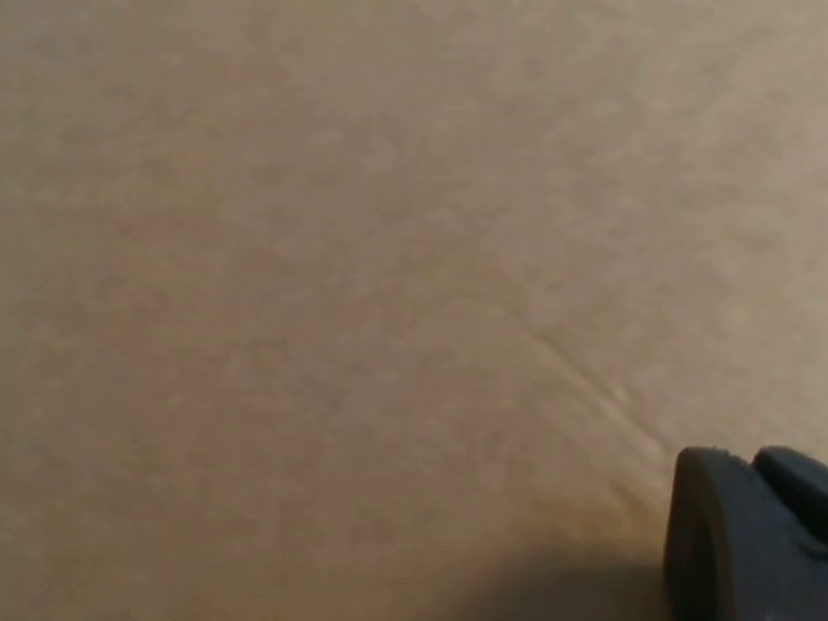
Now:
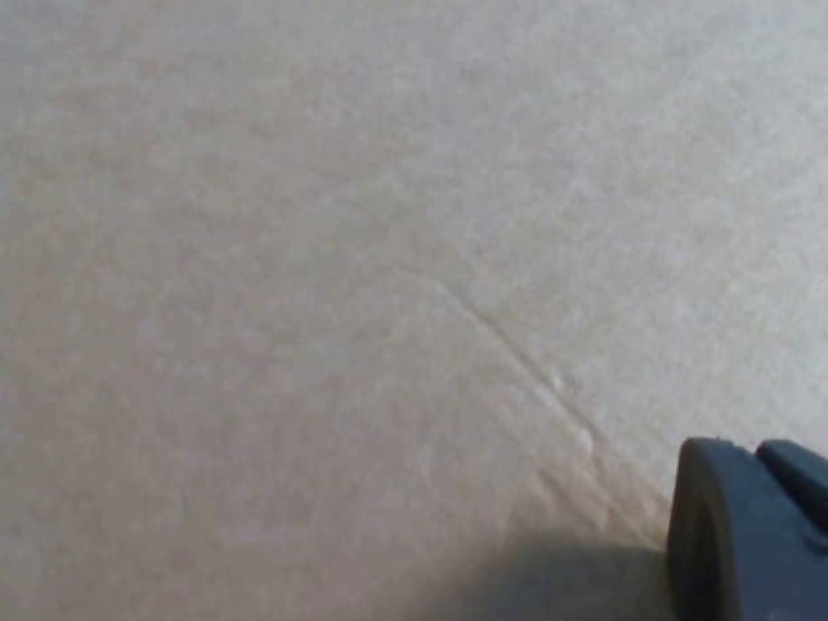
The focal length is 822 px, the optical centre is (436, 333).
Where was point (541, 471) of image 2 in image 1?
[611, 480]
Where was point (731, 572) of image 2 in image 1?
on the gripper
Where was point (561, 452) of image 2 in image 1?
[630, 461]
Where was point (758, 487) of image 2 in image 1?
on the gripper
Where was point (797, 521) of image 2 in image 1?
on the gripper
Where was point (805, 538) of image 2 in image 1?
on the gripper
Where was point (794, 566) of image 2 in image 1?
on the gripper
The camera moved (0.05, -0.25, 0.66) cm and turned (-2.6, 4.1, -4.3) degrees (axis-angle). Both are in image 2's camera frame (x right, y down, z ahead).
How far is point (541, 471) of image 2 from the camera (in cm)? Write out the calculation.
Match in image 1: (611, 480)
Lens distortion: small
Without the rotation = (611, 480) rotated by (2.6, -4.1, 4.3) degrees = (539, 451)
Shift in y = 451 − 471 = -20 px
Pixels from centre = 451 − 333 = 118 px
Depth = (focal length × move down − pixels from centre × move ahead) / shift = (822 × (-0.25) − 118 × 0.66) / (-20) = (-205.5 − 77.88) / (-20) = -283.38 / (-20) = 14.2 cm
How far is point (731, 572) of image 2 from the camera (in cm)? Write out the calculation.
Match in image 1: it moves with the camera, so can't triangulate
Depth ≈ 7.8 cm
